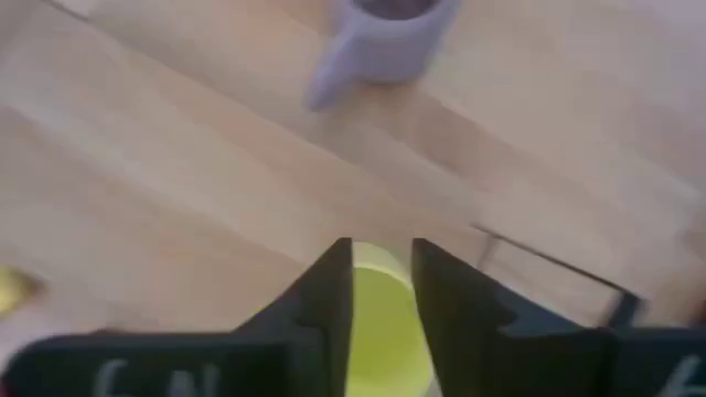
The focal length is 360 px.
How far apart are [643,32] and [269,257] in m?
0.360

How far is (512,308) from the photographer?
65 mm

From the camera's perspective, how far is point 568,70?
0.299 m

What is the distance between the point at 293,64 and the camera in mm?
307

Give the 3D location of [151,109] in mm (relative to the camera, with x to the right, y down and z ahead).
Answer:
(-158, -70, 283)

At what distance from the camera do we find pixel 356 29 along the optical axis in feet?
0.696

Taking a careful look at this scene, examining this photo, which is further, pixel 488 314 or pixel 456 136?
pixel 456 136

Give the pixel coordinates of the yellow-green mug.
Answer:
[380,320]

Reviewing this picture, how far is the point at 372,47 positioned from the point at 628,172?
24.2cm

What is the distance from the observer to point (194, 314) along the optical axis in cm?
29.4

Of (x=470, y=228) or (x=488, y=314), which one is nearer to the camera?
(x=488, y=314)

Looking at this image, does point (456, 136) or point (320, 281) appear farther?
point (456, 136)

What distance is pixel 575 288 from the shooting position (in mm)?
302

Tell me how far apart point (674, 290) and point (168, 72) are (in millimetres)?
455

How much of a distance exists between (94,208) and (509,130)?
350 mm

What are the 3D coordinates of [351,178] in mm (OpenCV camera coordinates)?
(0, -15, 273)

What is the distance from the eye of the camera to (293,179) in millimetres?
277

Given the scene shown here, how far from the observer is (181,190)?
0.924 ft
